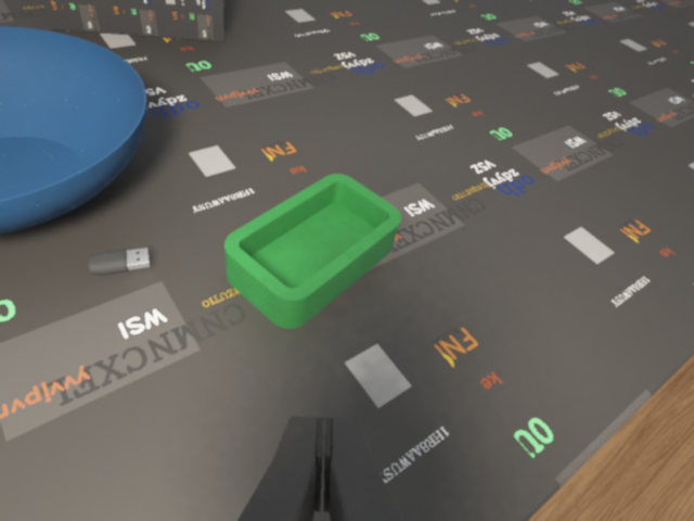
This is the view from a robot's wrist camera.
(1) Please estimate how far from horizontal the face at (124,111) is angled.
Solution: 49°
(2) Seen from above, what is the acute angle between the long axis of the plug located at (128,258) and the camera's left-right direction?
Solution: 19°
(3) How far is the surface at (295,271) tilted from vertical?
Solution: 90°
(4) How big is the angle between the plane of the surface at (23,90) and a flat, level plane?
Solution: 41°
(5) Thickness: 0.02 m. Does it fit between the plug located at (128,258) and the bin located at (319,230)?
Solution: yes
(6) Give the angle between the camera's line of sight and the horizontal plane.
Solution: 48°
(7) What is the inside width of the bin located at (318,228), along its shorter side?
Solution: 0.05 m
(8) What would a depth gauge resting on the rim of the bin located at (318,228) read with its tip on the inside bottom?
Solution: 0.02 m
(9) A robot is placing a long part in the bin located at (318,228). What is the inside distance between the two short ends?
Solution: 0.09 m
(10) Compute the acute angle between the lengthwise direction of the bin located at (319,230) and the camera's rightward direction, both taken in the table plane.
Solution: 49°
